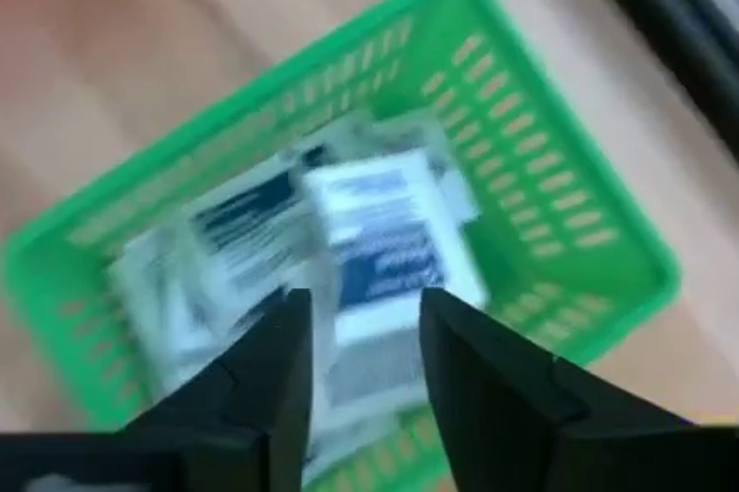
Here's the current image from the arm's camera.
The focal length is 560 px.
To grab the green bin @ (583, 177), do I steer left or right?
right
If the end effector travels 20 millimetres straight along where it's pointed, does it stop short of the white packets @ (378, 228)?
yes
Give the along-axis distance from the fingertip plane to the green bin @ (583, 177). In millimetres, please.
57 millimetres
